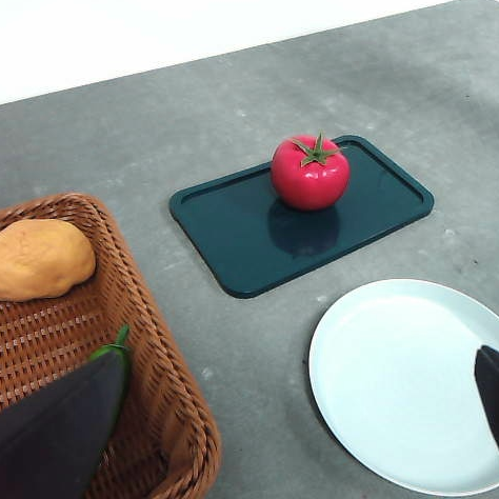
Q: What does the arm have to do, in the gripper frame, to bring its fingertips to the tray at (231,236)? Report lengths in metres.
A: It's 0.072 metres to the left, 0.090 metres down and 0.357 metres forward.
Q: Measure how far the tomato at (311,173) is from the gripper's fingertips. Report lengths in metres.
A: Looks like 0.372 metres.
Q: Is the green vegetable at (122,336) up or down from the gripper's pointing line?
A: It's down.
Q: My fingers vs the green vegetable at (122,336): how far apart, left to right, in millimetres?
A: 134 millimetres to the left, approximately.
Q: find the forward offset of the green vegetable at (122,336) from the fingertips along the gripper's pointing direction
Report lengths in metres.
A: Roughly 0.209 metres.
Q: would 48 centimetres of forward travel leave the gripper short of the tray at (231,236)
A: No
